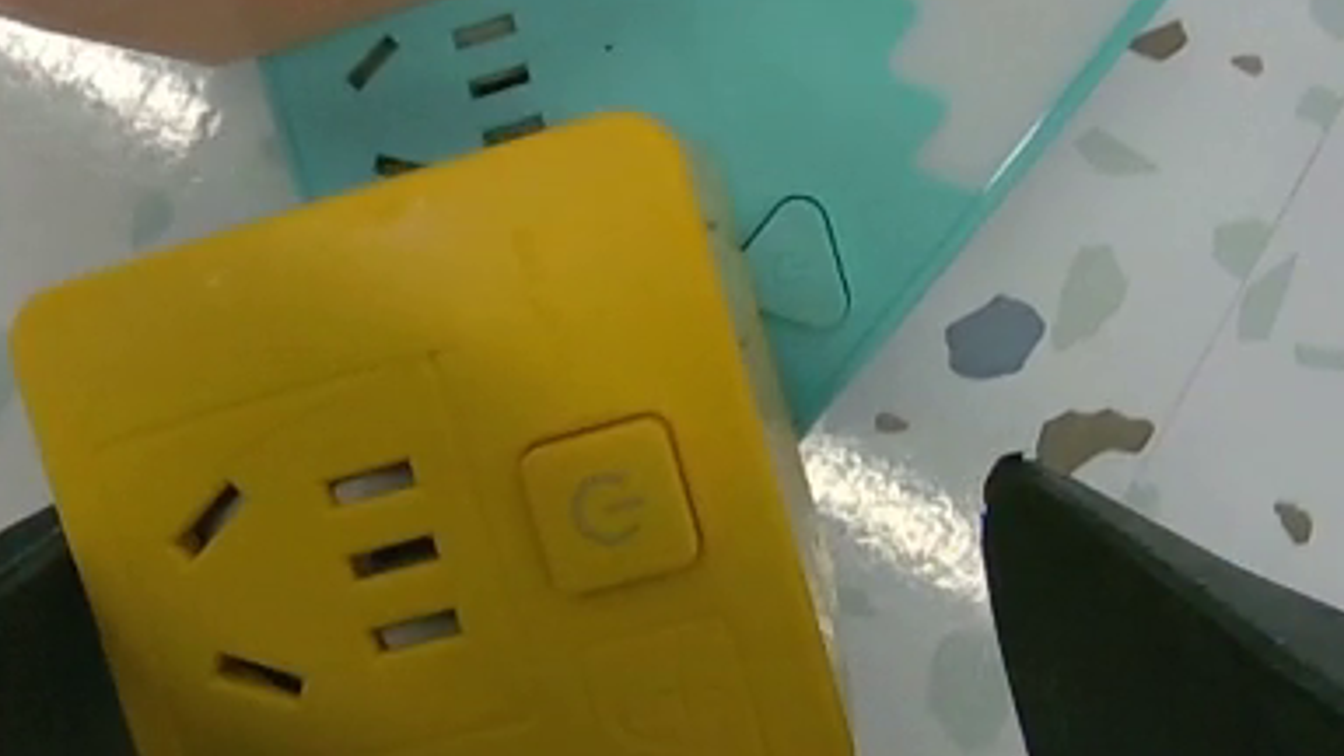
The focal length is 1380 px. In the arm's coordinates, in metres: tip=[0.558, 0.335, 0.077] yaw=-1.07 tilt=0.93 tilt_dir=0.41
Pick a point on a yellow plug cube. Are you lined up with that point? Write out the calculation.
Yellow plug cube: at (421, 456)
Going straight down, the gripper lands at: (582, 495)
Gap right in the picture ≈ -0.017 m
Gap up in the picture ≈ 0.006 m
Picture right, in the arm's axes = (cos(yaw), sin(yaw)) = (cos(-1.07), sin(-1.07)) = (0.480, -0.877)
Picture up, in the arm's axes = (-sin(yaw), cos(yaw)) = (0.877, 0.480)
Move = gap right * picture right + gap up * picture up = -0.017 * (0.480, -0.877) + 0.006 * (0.877, 0.480) = (-0.003, 0.018) m
Target = tip + move = (0.558, 0.335) + (-0.003, 0.018) = (0.555, 0.353) m
Length of the move = sqrt((-0.003)^2 + 0.018^2) = 0.018 m
Lined up (within 0.02 m)? 0.018 < 0.02, so yes
